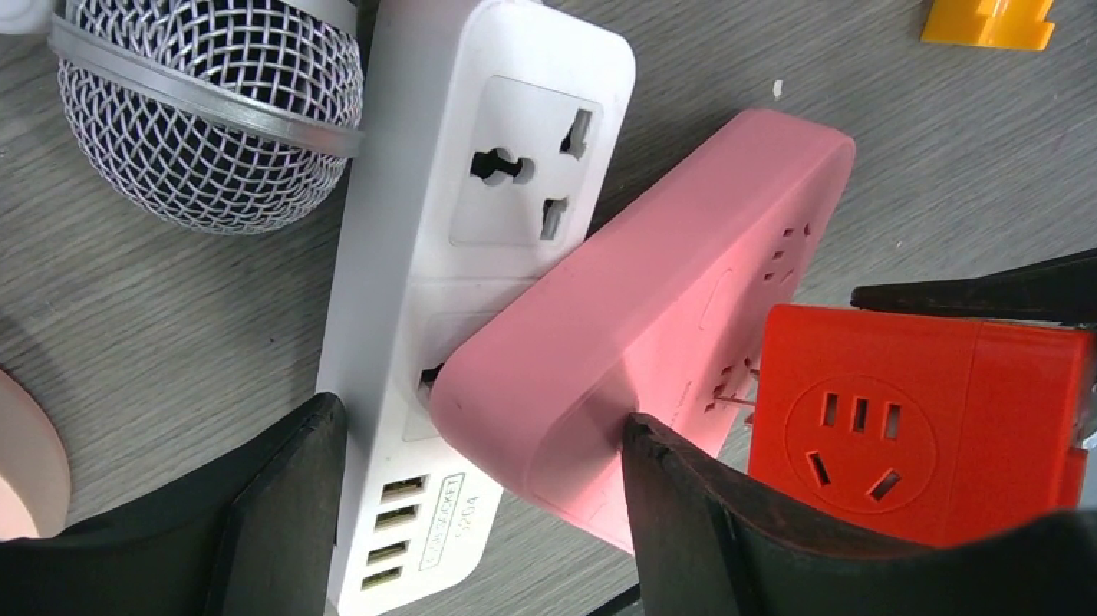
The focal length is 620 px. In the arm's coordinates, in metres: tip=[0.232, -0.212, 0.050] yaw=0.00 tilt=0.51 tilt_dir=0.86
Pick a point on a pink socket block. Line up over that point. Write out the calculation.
Pink socket block: pixel (629, 336)
Going straight down, the gripper lands at: (487, 422)
Offset right in the picture ≈ 0.026 m
Offset up in the picture ≈ 0.026 m
Picture right, in the arm's axes = (cos(yaw), sin(yaw)) = (cos(0.00), sin(0.00)) = (1.000, 0.000)
Picture up, in the arm's axes = (-sin(yaw), cos(yaw)) = (0.000, 1.000)
Move = offset right × picture right + offset up × picture up = 0.026 × (1.000, 0.000) + 0.026 × (0.000, 1.000) = (0.026, 0.026) m
Target = tip + move = (0.232, -0.212) + (0.026, 0.026) = (0.258, -0.186) m
Distance to move = √(0.026² + 0.026²) = 0.037 m
Lined up already (within 0.02 m)? 0.037 ≥ 0.02, so no
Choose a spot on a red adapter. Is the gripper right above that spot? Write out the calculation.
Red adapter: pixel (918, 408)
Going straight down, the gripper lands at: (487, 422)
Offset right in the picture ≈ 0.079 m
Offset up in the picture ≈ 0.014 m
Picture right, in the arm's axes = (cos(yaw), sin(yaw)) = (cos(0.00), sin(0.00)) = (1.000, 0.000)
Picture up, in the arm's axes = (-sin(yaw), cos(yaw)) = (0.000, 1.000)
Move = offset right × picture right + offset up × picture up = 0.079 × (1.000, 0.000) + 0.014 × (0.000, 1.000) = (0.079, 0.014) m
Target = tip + move = (0.232, -0.212) + (0.079, 0.014) = (0.311, -0.198) m
Distance to move = √(0.079² + 0.014²) = 0.080 m
Lined up (within 0.02 m)? 0.080 ≥ 0.02, so no
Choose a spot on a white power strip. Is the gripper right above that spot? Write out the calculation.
White power strip: pixel (498, 78)
Going straight down, the gripper lands at: (487, 422)
Offset right in the picture ≈ 0.003 m
Offset up in the picture ≈ 0.076 m
Picture right, in the arm's axes = (cos(yaw), sin(yaw)) = (cos(0.00), sin(0.00)) = (1.000, 0.000)
Picture up, in the arm's axes = (-sin(yaw), cos(yaw)) = (0.000, 1.000)
Move = offset right × picture right + offset up × picture up = 0.003 × (1.000, 0.000) + 0.076 × (0.000, 1.000) = (0.003, 0.076) m
Target = tip + move = (0.232, -0.212) + (0.003, 0.076) = (0.235, -0.136) m
Distance to move = √(0.003² + 0.076²) = 0.076 m
Lined up (within 0.02 m)? 0.076 ≥ 0.02, so no
